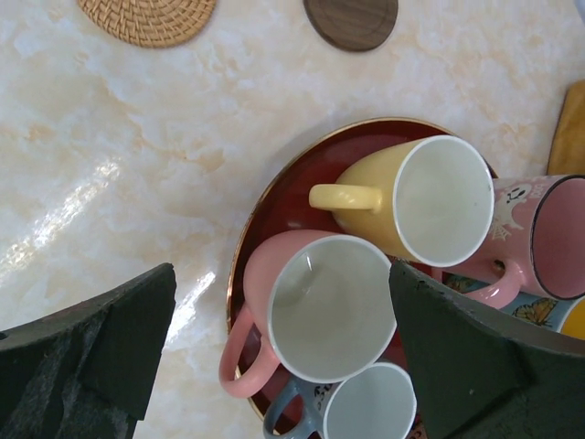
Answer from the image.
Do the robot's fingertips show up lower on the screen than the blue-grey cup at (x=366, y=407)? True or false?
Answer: False.
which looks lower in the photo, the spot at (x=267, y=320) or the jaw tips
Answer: The spot at (x=267, y=320).
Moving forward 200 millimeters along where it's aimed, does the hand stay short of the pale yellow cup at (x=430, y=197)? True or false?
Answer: False.
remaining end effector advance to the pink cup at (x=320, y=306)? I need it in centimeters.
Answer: 4.3 centimeters.
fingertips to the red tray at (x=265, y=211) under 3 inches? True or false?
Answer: False.
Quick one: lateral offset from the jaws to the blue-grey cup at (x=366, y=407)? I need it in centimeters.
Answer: Right 5.5 centimeters.
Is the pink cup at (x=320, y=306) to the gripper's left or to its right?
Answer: Right.
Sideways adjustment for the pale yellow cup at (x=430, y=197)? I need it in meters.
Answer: Right 0.107 meters.
